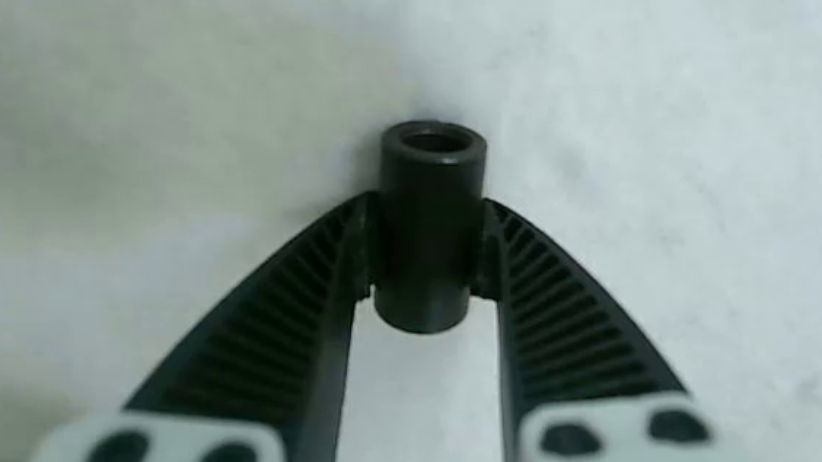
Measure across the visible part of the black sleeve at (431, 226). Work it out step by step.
Actual size ≈ 1.9 cm
Opposite edges: (384, 224), (480, 229)
Apparent size = √((480 − 384)² + (229 − 224)²) = 96 px
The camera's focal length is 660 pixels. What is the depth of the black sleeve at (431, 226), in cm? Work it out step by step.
Depth = focal length × actual size / apparent size = 660 × 1.9 / 96 = 13.1 cm
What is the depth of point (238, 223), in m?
0.153
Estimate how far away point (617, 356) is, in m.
0.095
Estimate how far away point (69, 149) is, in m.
0.143
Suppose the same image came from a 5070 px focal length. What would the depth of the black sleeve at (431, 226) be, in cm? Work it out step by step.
Depth = focal length × actual size / apparent size = 5070 × 1.9 / 96 = 100.3 cm
